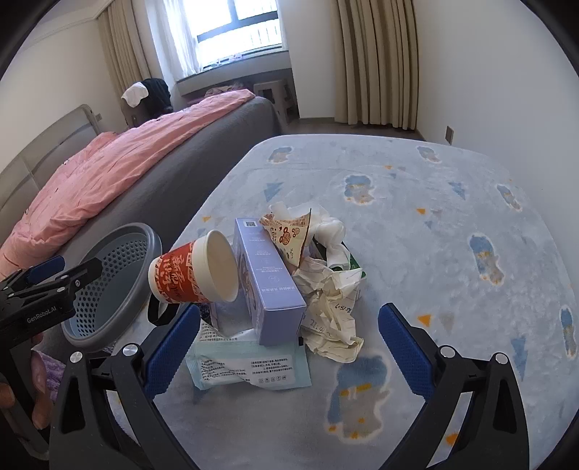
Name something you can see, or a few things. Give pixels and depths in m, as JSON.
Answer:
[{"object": "red-printed paper cup", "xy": [195, 271], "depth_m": 0.179}, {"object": "glossy mint wipes packet", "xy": [249, 365], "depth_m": 0.156}, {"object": "fluffy pale-blue mat", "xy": [434, 217], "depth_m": 0.277}, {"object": "lilac cardboard box", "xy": [267, 274], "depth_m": 0.176}]

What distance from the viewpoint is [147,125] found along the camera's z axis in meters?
0.967

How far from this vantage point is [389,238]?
26.4 centimetres

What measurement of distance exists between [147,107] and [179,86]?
81.8cm

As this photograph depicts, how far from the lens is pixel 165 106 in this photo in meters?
1.507

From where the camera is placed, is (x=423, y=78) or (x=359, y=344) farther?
(x=423, y=78)

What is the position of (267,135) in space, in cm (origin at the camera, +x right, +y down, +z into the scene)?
(-11.4, -53.7, 102.2)

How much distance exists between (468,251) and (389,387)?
204 mm

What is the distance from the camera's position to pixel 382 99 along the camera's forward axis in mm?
1408

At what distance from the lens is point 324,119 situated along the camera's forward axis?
5.924ft

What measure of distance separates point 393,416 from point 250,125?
1.038 m

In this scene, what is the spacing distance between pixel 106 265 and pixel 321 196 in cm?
47.9

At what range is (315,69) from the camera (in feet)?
4.767

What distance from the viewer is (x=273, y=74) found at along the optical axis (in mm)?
1727

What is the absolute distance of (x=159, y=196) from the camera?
19.96 inches

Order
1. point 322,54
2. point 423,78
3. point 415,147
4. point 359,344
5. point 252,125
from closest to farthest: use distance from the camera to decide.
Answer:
point 359,344 → point 415,147 → point 252,125 → point 423,78 → point 322,54

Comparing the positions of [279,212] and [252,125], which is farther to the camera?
[252,125]

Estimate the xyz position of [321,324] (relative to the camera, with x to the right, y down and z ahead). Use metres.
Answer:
(0.024, 0.066, 0.168)
